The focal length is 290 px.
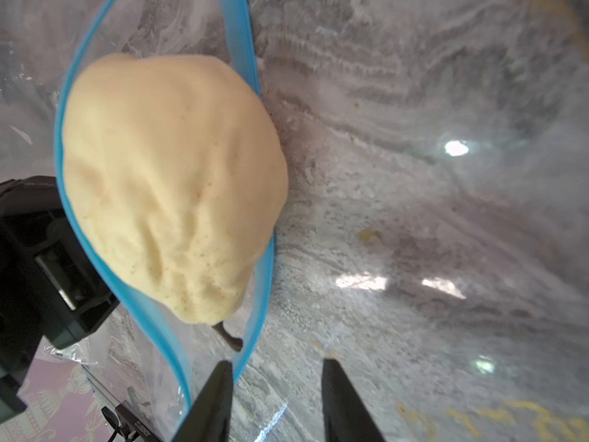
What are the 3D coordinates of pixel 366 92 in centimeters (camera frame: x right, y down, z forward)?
(2.2, -3.7, 9.1)

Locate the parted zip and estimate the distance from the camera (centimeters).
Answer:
(245, 48), 11.1 centimeters

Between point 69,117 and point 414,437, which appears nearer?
point 69,117

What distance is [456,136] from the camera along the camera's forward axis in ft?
0.268

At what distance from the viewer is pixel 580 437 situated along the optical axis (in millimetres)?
89

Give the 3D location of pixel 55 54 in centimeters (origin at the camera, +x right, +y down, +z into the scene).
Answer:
(-19.0, -12.3, 21.3)

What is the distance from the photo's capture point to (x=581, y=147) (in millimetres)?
69

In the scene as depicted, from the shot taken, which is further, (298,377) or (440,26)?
(298,377)

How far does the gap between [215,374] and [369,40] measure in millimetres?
102

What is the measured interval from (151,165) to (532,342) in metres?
0.115

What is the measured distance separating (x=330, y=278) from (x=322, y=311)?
0.059 ft

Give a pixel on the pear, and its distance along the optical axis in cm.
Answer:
(169, 183), 7.4 cm

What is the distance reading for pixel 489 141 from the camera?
0.078 metres

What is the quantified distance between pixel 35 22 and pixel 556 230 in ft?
1.128

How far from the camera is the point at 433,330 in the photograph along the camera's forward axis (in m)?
0.104

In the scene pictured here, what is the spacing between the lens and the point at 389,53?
0.084 metres

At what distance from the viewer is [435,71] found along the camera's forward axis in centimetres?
7.9

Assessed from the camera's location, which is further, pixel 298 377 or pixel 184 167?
pixel 298 377

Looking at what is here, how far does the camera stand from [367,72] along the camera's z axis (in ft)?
0.292
